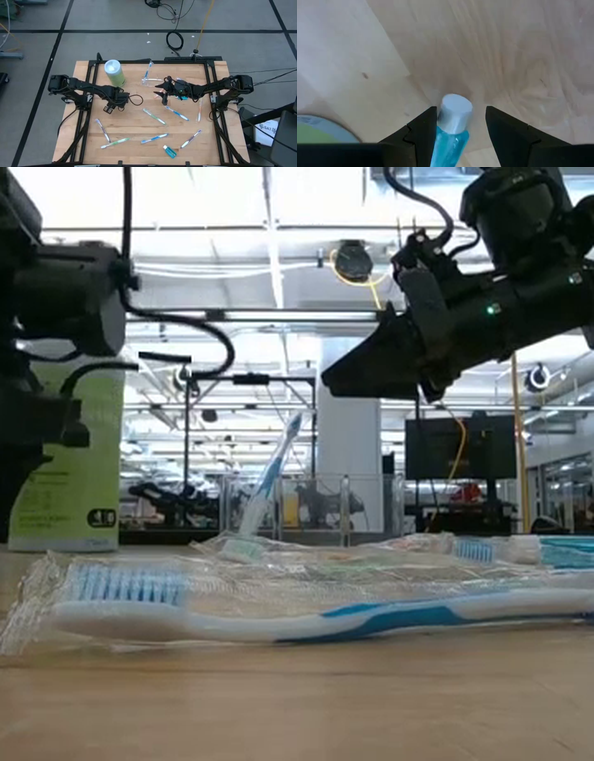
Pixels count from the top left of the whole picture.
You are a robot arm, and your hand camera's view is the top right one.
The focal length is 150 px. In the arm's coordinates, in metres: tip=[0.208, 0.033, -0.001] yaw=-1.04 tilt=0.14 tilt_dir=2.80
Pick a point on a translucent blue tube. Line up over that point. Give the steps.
Translucent blue tube: at (451, 132)
Going straight down, the gripper lands at: (460, 108)
Error right in the picture ≈ -0.006 m
Error up in the picture ≈ -0.021 m
Picture right, in the arm's axes = (cos(yaw), sin(yaw)) = (cos(-1.04), sin(-1.04)) = (0.506, -0.862)
Picture up, in the arm's axes = (-sin(yaw), cos(yaw)) = (0.862, 0.506)
Move = error right × picture right + error up × picture up = -0.006 × (0.506, -0.862) + (-0.021) × (0.862, 0.506) = (-0.021, -0.005) m
Target = tip + move = (0.208, 0.033) + (-0.021, -0.005) = (0.187, 0.028) m
Distance to move = √((-0.021)² + (-0.005)²) = 0.022 m
Lined up already (within 0.02 m)? 0.022 ≥ 0.02, so no
